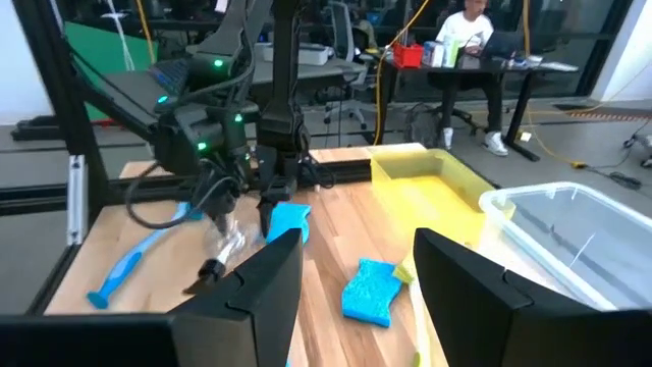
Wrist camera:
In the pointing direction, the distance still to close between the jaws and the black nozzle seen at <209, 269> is 27.7 centimetres.
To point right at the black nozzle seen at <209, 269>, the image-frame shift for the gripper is down.
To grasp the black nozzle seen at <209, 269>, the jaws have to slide left.
